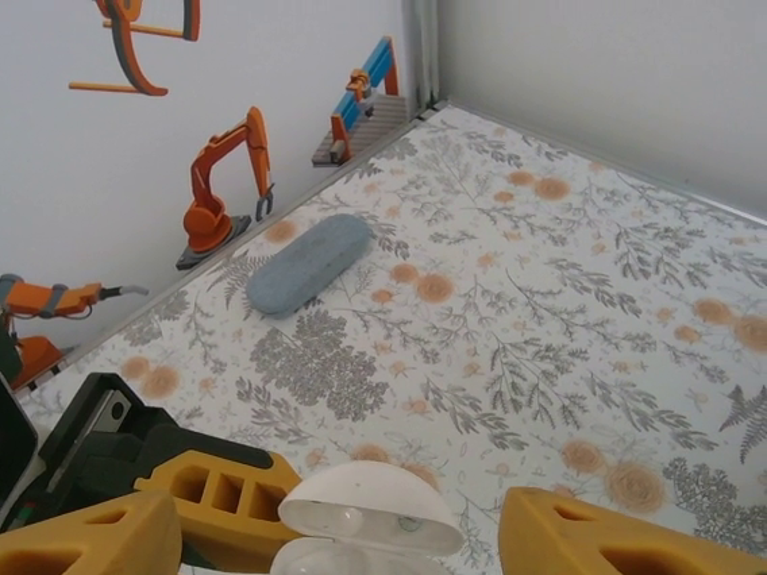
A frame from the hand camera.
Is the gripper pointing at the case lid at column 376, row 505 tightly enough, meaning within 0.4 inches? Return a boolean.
false
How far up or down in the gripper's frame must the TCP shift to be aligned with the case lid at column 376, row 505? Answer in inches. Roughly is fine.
1 down
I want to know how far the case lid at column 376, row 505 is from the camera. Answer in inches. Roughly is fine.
5
